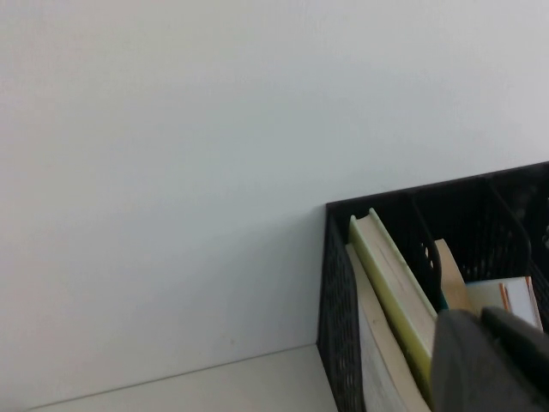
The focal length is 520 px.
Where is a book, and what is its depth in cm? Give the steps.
Pixel: (408, 309)
Opposite edges: (385, 311), (424, 293)
Apparent span = √((424 − 385)² + (311 − 293)²) = 43 px
True span ≈ 3.7 cm
Distance from the camera = focal length × true span ÷ apparent span = 520 × 3.7 ÷ 43 = 44.7 cm
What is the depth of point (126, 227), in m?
0.459
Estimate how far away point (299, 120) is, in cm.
42.0
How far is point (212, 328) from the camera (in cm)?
61.1
